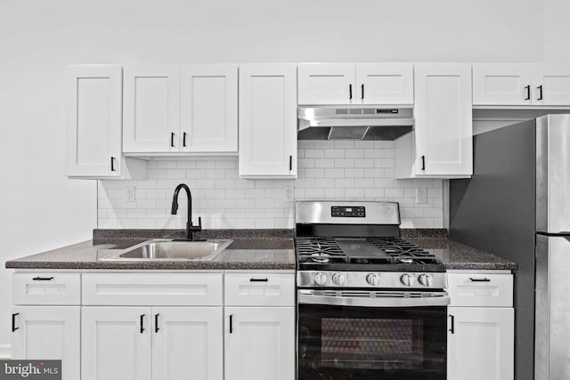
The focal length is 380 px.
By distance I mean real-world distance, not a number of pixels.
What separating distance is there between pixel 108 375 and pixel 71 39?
245 centimetres

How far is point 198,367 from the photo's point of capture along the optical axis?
82.2 inches

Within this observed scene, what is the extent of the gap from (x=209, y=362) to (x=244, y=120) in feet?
4.84

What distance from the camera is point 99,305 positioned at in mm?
2098

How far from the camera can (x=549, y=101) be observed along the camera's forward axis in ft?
8.06

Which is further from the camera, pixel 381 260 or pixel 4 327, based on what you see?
pixel 4 327

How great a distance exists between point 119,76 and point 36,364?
179 centimetres

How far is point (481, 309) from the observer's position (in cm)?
209

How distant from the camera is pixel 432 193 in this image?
114 inches

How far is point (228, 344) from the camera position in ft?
6.82

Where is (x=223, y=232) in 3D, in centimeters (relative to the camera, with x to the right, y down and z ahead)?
(-47, 33, 289)

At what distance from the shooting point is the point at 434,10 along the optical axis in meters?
2.92

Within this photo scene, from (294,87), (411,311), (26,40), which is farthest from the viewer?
(26,40)

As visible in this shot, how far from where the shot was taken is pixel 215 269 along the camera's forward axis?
2.09m

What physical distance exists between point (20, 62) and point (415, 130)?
3.00m

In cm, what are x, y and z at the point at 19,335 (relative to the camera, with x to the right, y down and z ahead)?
(-146, 80, 209)

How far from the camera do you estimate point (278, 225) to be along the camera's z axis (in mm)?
2914

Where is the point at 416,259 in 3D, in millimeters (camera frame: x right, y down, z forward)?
(714, 378, 2066)

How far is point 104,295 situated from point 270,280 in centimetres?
92

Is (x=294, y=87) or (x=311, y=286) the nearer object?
(x=311, y=286)

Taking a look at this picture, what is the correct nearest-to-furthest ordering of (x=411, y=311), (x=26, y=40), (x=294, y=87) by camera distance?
(x=411, y=311), (x=294, y=87), (x=26, y=40)

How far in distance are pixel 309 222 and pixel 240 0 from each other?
1.80m

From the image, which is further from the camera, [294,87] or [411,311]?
[294,87]
